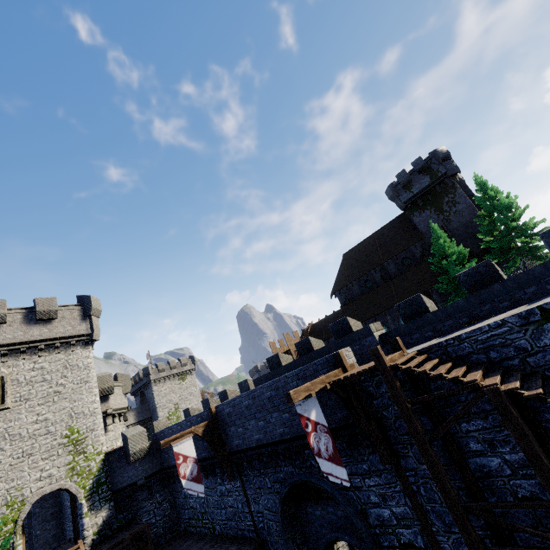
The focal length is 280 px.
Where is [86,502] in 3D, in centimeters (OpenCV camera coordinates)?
(-1271, 1536, 1864)

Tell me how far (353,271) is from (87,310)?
33352mm

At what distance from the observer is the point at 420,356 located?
909cm

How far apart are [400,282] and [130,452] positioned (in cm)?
3231

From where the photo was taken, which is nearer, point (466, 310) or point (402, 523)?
point (402, 523)

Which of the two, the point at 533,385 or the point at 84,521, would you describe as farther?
the point at 84,521

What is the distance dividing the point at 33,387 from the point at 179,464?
1398 centimetres

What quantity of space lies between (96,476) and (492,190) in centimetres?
4066

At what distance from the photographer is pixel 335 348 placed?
1524 cm

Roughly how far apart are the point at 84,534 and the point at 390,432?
21.2 m

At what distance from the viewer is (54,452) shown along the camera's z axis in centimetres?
1887

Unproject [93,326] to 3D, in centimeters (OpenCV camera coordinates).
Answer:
(-1561, 446, 2384)

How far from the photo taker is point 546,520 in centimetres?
729

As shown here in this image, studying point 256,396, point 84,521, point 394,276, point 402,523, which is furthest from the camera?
point 394,276

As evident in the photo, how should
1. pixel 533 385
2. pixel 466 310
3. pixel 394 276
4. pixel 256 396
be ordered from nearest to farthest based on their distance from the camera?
pixel 533 385
pixel 466 310
pixel 256 396
pixel 394 276

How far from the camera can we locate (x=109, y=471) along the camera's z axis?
2024 centimetres

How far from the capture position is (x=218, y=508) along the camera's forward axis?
17.1 m

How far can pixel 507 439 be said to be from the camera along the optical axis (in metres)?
7.84

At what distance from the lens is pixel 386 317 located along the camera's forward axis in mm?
34318

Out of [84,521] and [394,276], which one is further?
[394,276]

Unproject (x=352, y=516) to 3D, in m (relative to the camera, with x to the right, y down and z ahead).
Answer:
(3.04, 9.50, 10.83)

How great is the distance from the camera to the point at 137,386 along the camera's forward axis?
58.1m

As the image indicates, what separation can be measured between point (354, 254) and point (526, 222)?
21.9 m
